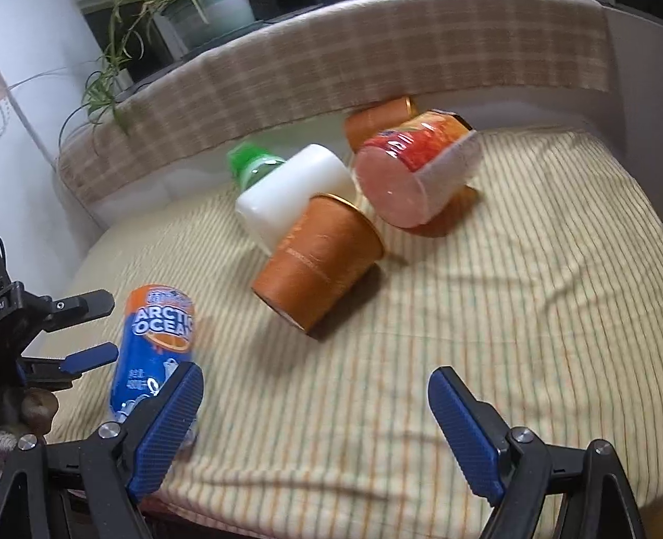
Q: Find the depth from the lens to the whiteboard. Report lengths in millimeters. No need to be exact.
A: not in this picture
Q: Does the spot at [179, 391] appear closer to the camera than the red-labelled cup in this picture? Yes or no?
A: yes
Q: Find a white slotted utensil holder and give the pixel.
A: not in this picture
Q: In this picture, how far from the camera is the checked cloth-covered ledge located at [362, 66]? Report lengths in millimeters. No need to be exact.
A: ~326 mm
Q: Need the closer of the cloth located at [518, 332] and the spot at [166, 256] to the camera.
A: the cloth located at [518, 332]
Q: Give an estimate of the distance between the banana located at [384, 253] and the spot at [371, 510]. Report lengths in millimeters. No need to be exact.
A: not found
